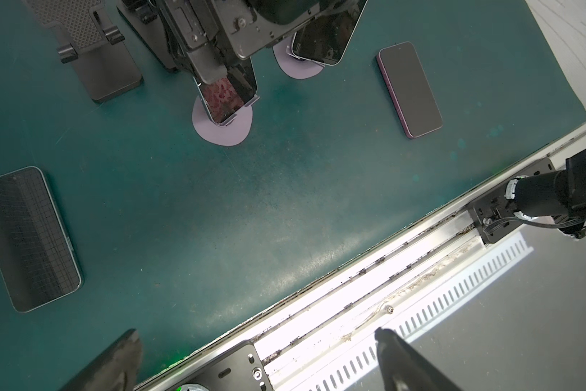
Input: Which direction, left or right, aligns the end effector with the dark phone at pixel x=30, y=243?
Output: I'm going with left.
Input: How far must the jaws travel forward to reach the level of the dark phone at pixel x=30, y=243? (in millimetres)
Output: Looks like 172 millimetres.
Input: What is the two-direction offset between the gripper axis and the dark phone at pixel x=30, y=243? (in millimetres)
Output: It's 257 millimetres left and 71 millimetres down in the gripper's frame.
